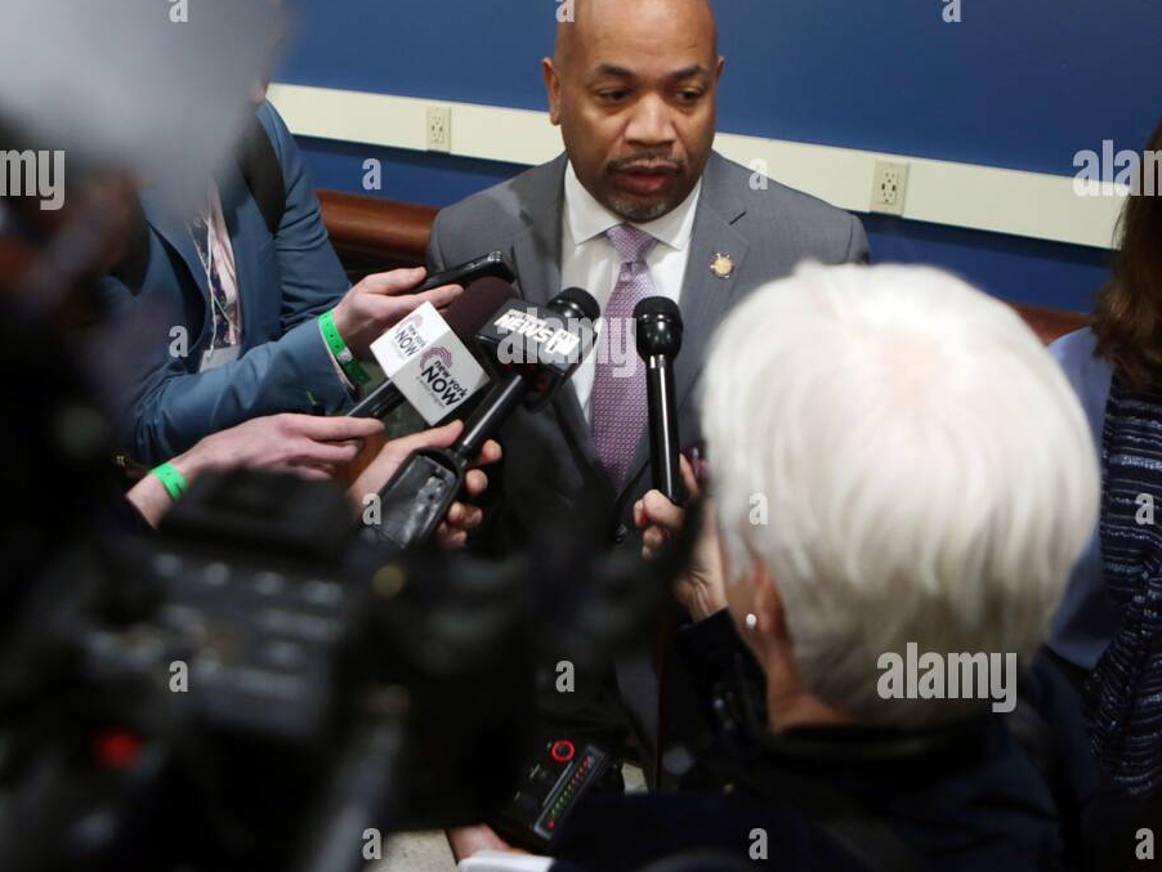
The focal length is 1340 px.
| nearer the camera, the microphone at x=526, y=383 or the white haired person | the white haired person |
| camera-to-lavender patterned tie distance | 1.20 meters |
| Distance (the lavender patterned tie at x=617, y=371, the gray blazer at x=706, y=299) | 0.11 meters |
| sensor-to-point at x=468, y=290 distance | 1.07 meters |
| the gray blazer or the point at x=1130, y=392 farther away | the gray blazer |
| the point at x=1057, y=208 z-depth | 1.66 meters |
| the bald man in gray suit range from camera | 1.24 meters |
